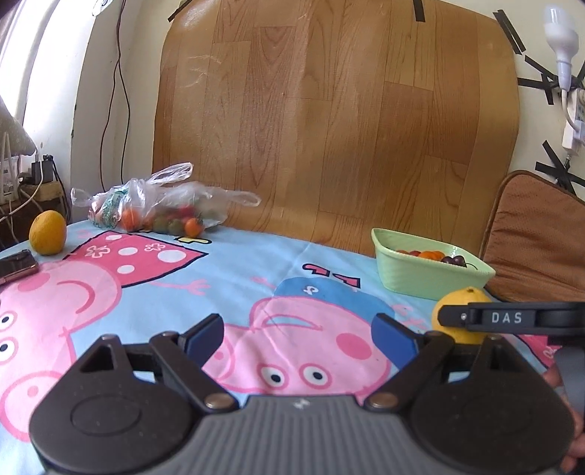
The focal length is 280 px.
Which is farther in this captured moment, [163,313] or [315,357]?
[163,313]

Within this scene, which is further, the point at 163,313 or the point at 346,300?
the point at 346,300

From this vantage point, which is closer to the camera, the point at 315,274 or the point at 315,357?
the point at 315,357

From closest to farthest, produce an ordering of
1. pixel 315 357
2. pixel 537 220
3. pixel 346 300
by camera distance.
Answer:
pixel 315 357 → pixel 346 300 → pixel 537 220

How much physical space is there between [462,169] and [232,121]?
0.450 meters

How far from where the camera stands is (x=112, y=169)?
60.4 centimetres

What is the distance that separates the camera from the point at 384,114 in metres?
0.429

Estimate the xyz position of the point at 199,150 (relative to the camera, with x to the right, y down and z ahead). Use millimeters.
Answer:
(-201, -188, 555)

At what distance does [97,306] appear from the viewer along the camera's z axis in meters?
0.204

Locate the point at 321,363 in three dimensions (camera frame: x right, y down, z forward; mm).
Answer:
(21, 93, 190)

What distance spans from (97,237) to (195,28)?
48.6 cm

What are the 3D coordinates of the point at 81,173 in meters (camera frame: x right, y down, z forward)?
(-0.517, -0.166, 0.521)

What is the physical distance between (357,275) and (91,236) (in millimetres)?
409

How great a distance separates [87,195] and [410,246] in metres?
0.606

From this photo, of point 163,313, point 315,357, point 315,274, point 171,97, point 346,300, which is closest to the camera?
point 315,357

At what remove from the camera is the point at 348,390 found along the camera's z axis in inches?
6.48

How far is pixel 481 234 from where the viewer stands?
0.447 metres

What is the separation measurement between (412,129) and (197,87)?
43.9 centimetres

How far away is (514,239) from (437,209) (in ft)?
0.583

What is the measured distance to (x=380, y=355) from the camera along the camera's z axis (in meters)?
0.204

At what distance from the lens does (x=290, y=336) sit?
0.717ft

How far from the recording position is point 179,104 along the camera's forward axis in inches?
20.98

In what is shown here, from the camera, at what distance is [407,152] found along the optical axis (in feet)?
1.448
